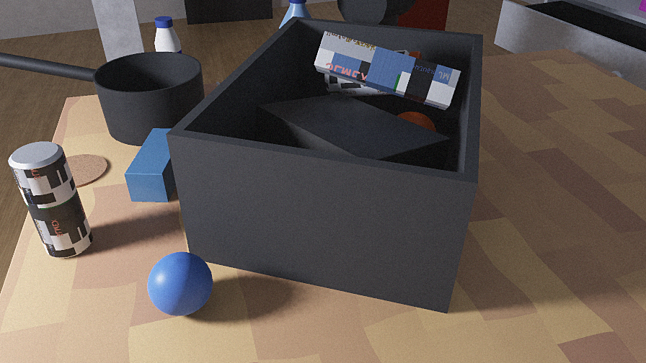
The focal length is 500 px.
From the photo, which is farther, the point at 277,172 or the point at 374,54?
the point at 374,54

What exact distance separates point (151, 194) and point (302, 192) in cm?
27.9

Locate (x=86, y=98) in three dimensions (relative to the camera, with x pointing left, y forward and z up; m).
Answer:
(0.447, 0.935, 0.157)

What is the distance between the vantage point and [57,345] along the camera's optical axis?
48.8 centimetres

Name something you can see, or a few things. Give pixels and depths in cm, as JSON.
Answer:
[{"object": "ball", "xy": [179, 284], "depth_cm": 48.2}, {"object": "can", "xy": [52, 198], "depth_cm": 53.6}, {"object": "box", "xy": [386, 70], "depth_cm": 63.7}, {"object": "pot", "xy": [133, 76], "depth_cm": 88.0}]

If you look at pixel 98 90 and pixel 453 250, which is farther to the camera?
pixel 98 90

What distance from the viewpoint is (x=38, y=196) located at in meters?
0.53

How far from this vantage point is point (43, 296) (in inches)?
21.22

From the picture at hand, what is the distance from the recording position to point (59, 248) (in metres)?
0.57

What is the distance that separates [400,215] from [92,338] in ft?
1.08

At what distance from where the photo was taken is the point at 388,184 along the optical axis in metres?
0.45

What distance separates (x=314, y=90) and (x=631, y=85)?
2.169ft

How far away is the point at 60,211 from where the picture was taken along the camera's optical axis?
1.799 ft

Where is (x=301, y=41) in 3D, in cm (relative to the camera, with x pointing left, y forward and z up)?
(3.5, 81.3, 23.0)

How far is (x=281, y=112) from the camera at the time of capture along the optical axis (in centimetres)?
60.8

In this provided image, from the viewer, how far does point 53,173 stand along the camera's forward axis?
52.5cm

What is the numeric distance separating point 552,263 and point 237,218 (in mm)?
373

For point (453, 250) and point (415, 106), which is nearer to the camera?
point (453, 250)
